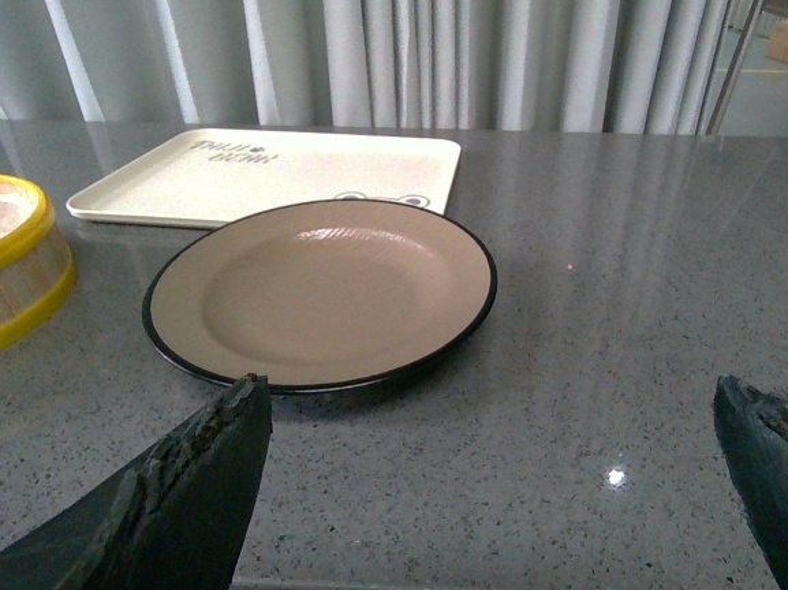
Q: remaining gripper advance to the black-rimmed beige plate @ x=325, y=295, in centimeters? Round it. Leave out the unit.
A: 25
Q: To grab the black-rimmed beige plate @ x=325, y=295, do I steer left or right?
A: left
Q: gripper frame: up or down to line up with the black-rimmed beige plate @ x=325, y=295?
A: down
